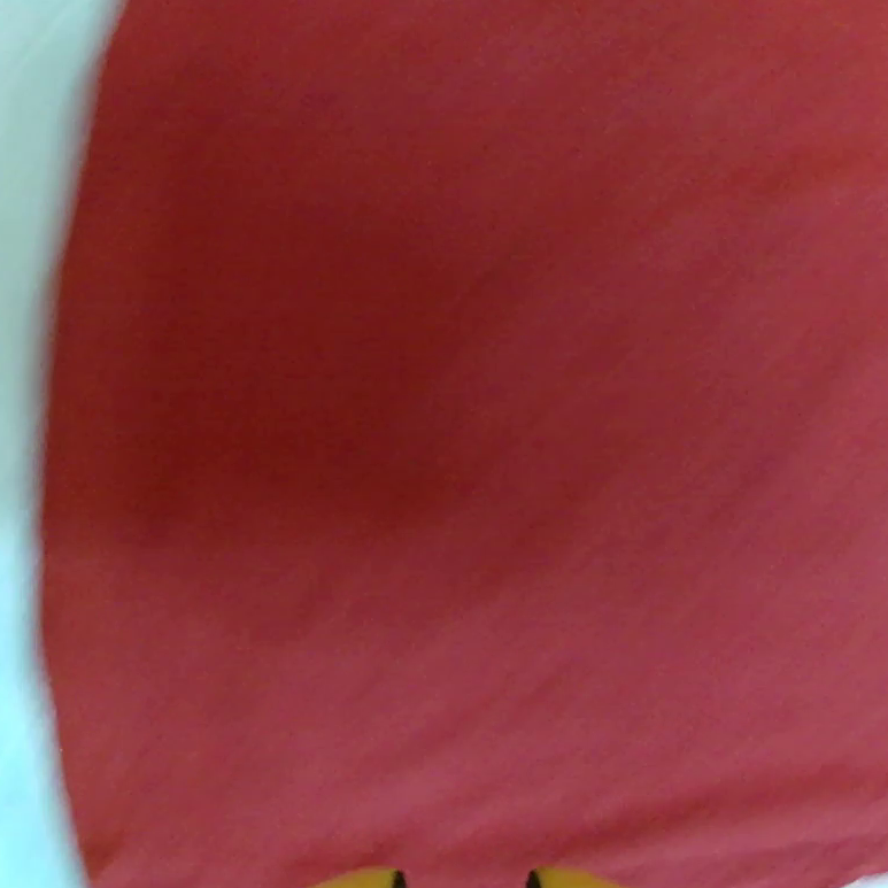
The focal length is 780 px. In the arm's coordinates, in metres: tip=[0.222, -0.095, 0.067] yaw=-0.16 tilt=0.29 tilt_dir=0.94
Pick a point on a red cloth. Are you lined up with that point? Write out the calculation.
Red cloth: pixel (615, 369)
Where the gripper would land: (360, 663)
Gap right in the picture ~ 0.049 m
Gap up in the picture ~ 0.058 m
Picture right, in the arm's axes = (cos(yaw), sin(yaw)) = (cos(-0.16), sin(-0.16)) = (0.987, -0.159)
Picture up, in the arm's axes = (-sin(yaw), cos(yaw)) = (0.159, 0.987)
Move = gap right * picture right + gap up * picture up = 0.049 * (0.987, -0.159) + 0.058 * (0.159, 0.987) = (0.058, 0.049) m
New position = tip + move = (0.222, -0.095) + (0.058, 0.049) = (0.280, -0.046) m
Distance to move = sqrt(0.058**2 + 0.049**2) = 0.076 m
Lined up (within 0.02 m)? 0.076 >= 0.02, so no
